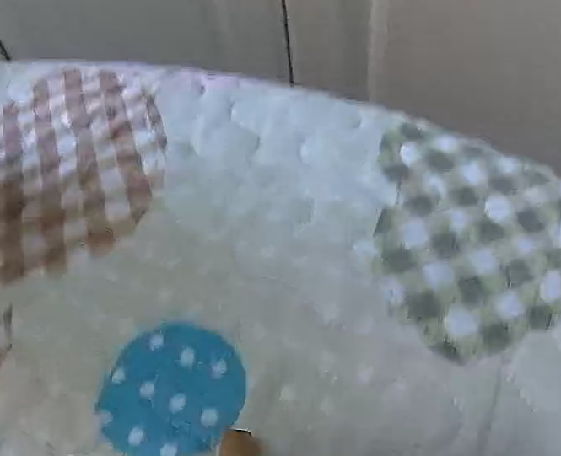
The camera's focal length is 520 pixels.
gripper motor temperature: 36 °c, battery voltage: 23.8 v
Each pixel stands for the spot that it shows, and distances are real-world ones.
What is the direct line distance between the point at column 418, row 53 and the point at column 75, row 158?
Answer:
37.8 cm
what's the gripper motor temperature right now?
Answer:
the gripper motor is at 36 °c.
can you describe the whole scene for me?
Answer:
a light quilted fabric with a curved edge fills most of the view, decorated with a brown checked shape, a green checked shape and a blue one with white dots. behind it is a plain greyish surface with a thin dark vertical line. a small bit of something orange-brown pokes in at the bottom edge.
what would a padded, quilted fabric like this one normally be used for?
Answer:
covering a bed or other soft surface
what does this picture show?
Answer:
it shows a pale quilted fabric with checked and polka dot patches, seen up close and a bit blurry.
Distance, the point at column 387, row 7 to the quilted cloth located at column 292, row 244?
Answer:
37.5 cm
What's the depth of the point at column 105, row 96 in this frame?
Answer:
21.8 cm
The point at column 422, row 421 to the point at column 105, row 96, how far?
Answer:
18.2 cm
